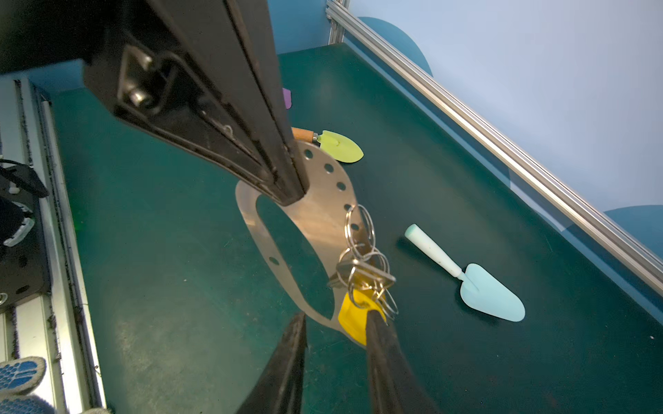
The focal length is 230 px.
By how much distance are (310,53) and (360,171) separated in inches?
16.28

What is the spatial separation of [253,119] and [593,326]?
0.589 meters

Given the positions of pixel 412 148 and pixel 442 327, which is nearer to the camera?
pixel 442 327

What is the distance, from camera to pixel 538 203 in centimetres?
49.8

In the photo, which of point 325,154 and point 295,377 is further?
point 325,154

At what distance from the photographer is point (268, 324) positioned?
11.68 inches

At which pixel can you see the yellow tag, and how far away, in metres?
(353, 319), 0.106 metres

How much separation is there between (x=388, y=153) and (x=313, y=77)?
28.4 cm

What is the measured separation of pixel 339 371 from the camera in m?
0.285

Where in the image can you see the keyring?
(363, 269)

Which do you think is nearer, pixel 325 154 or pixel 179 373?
pixel 325 154

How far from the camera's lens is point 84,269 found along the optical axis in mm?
292

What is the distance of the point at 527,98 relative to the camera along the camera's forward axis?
1.512ft

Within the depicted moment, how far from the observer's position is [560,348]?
13.81 inches

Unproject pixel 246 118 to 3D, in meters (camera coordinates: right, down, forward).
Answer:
(-0.032, -0.024, 0.084)

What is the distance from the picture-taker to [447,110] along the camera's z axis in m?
0.534

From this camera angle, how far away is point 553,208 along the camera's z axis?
0.482 m

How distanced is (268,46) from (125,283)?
358 mm

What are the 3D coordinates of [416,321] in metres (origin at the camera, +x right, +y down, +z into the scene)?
(0.120, 0.177, 0.333)
